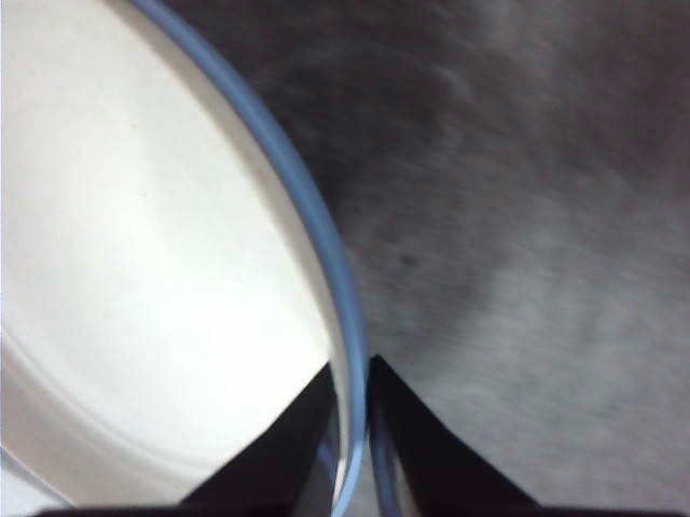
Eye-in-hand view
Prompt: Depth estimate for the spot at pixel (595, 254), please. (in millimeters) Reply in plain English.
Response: The depth of the spot at pixel (595, 254) is 138 mm.

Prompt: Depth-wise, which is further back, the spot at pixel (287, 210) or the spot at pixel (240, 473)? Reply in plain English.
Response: Looking at the spot at pixel (287, 210) and the spot at pixel (240, 473), the one further back is the spot at pixel (287, 210).

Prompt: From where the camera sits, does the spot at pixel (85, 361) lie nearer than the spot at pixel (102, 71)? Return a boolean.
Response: False

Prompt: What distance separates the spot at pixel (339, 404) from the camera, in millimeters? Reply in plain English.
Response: The camera sees the spot at pixel (339, 404) at a depth of 103 mm.

